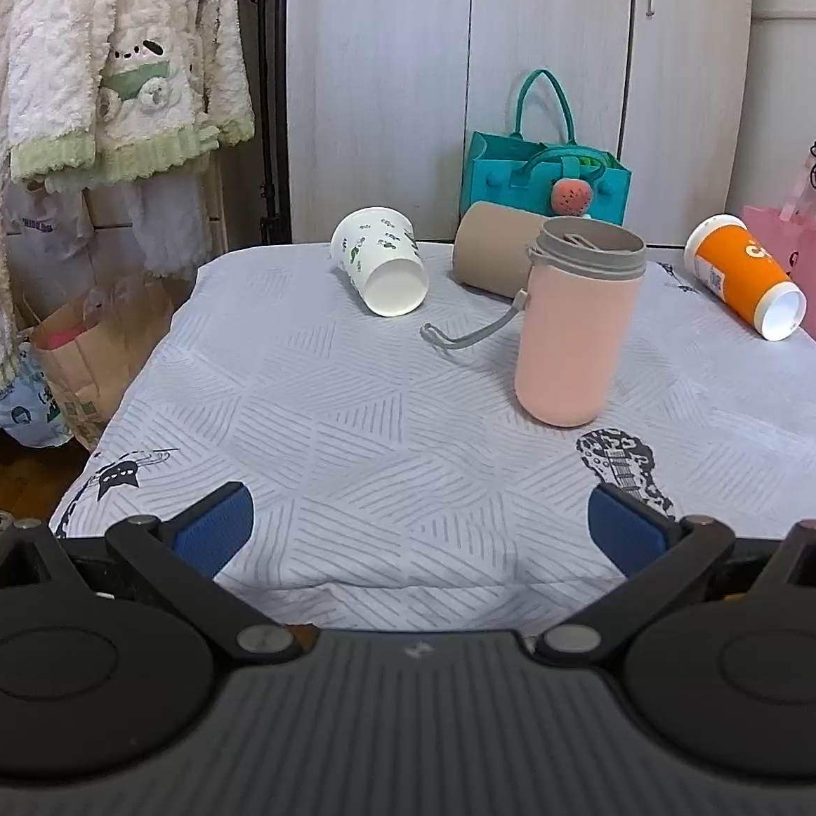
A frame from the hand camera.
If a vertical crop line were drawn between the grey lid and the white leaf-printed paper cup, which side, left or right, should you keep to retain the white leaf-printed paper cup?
left
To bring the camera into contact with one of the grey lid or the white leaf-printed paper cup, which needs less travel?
the grey lid
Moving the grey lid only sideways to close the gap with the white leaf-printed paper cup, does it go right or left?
left
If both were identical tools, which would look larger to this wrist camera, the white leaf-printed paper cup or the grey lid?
the grey lid
